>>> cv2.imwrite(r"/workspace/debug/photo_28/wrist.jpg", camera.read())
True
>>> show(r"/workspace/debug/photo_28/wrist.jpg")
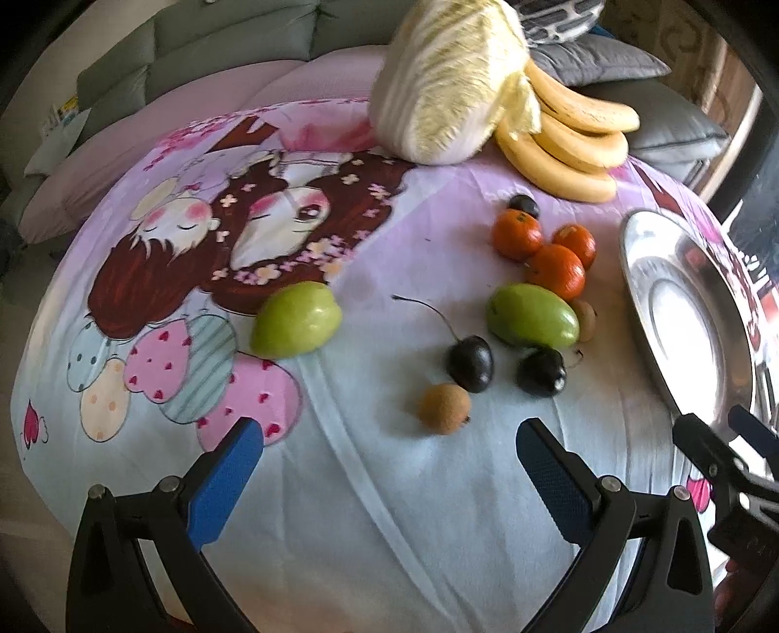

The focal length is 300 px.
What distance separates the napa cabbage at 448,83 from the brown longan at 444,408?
Between the napa cabbage at 448,83 and the brown longan at 444,408, the distance is 21.4 centimeters.

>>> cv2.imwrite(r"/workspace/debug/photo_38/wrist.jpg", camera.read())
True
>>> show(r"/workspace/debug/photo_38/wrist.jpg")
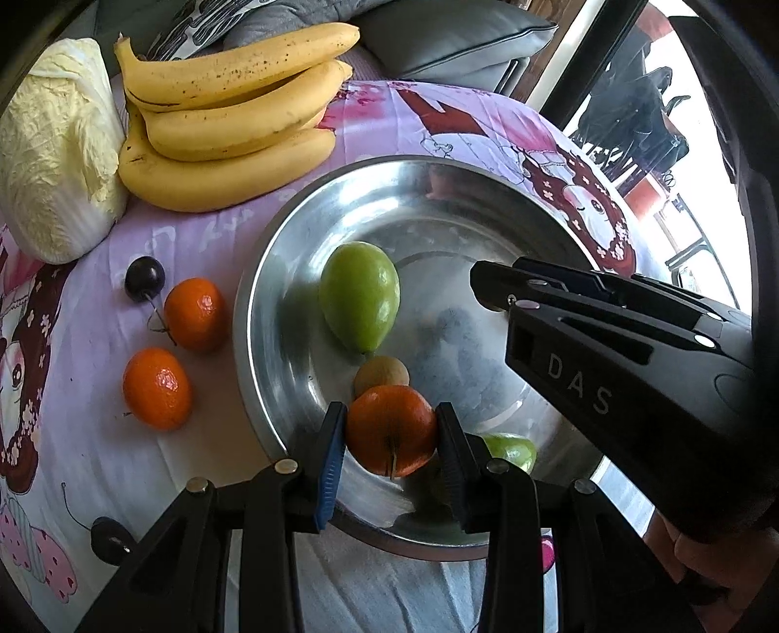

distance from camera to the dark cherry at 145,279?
From the lens, the dark cherry at 145,279 is about 12.8 centimeters away.

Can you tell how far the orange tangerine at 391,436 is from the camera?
The depth of the orange tangerine at 391,436 is 10.3 centimeters.

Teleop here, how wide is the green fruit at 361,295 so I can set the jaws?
The estimated width of the green fruit at 361,295 is 3.9 centimeters.

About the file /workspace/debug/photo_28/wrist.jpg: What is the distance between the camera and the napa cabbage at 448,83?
From where the picture was taken, the napa cabbage at 448,83 is about 15.3 centimeters away.

